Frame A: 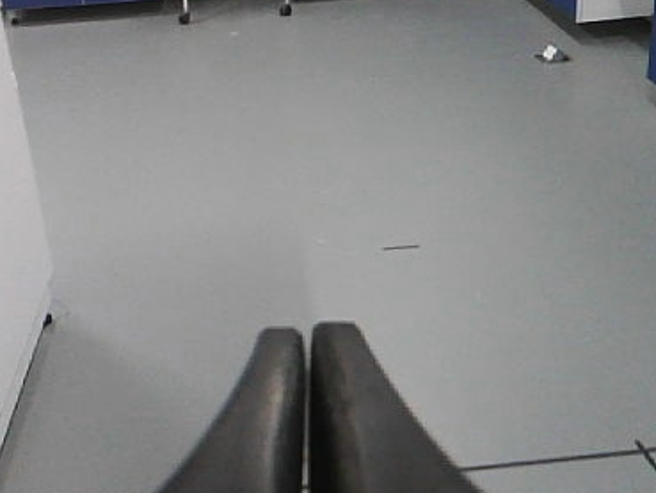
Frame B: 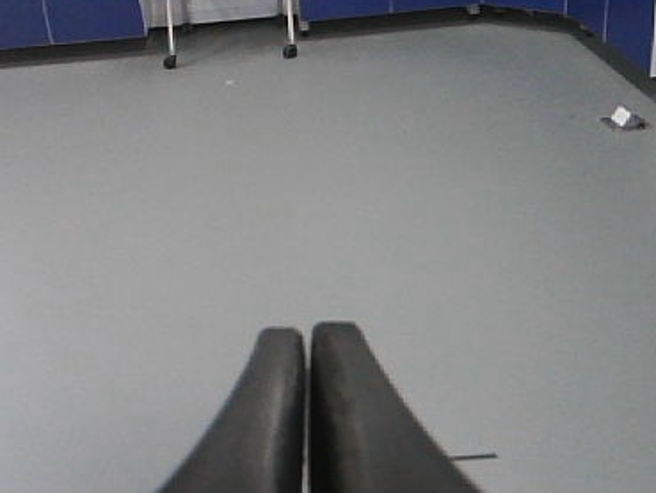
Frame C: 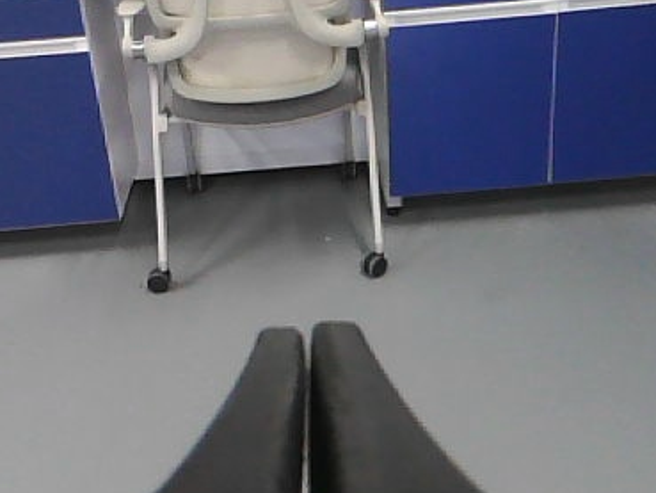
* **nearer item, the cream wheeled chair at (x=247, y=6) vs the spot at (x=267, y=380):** The spot at (x=267, y=380).
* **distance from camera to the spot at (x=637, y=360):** 168 cm.
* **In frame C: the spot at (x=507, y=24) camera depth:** 193 cm.
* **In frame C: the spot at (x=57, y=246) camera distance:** 218 cm.
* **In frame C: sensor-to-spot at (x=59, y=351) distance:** 180 cm.
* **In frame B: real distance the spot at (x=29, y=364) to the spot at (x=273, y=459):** 184 cm.
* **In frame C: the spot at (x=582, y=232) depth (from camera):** 209 cm.
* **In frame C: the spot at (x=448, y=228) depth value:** 215 cm.
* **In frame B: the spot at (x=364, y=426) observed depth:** 9 cm.
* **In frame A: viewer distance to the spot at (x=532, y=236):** 218 cm.
